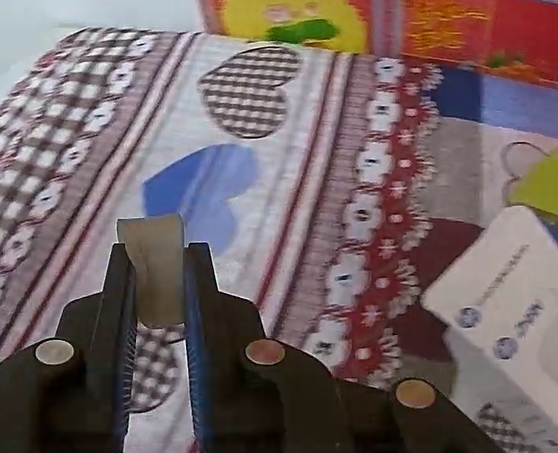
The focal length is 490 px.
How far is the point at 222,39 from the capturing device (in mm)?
360

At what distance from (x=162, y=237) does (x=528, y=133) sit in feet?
0.873

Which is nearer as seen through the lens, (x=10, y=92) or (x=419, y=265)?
(x=419, y=265)

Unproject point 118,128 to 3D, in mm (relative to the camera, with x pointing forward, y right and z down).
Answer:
(330, -114, -69)

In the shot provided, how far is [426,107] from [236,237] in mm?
149

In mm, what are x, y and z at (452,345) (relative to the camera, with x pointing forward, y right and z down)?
(227, 87, 61)

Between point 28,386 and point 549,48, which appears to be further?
point 549,48

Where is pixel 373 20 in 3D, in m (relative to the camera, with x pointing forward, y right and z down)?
(0.316, 0.072, -0.139)

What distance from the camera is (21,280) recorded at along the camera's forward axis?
0.270 meters

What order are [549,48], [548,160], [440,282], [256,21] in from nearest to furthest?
[440,282] → [548,160] → [549,48] → [256,21]

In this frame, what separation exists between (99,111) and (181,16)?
108 mm

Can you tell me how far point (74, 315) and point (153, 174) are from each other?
22.5 cm

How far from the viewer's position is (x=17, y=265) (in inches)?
10.87

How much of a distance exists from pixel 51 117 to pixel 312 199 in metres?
0.214

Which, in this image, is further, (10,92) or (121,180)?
(10,92)

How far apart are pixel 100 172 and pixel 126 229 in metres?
0.215

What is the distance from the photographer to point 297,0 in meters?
0.320

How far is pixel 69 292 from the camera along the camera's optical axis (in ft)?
0.866

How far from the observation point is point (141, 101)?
340mm

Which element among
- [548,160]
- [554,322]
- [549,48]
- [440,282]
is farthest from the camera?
[549,48]

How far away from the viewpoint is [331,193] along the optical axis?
28.4 centimetres

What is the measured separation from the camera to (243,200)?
0.288 meters

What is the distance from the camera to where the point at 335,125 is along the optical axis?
12.16 inches
